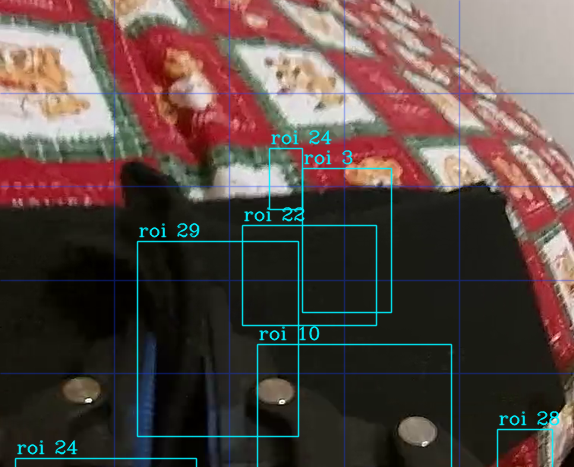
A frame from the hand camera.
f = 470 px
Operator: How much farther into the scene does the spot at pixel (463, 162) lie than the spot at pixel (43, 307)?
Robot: 0.218 m
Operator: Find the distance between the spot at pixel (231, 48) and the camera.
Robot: 0.271 m
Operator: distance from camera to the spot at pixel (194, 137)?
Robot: 0.208 m
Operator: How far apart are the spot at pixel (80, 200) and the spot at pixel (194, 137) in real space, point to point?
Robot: 0.071 m
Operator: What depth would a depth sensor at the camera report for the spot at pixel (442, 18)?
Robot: 1.467 m
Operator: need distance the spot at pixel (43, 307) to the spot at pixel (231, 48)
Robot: 0.215 m
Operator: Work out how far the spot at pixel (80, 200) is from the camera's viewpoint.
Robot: 0.153 m
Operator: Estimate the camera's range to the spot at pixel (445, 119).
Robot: 0.365 m
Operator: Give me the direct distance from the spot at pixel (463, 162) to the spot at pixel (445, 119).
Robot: 0.059 m
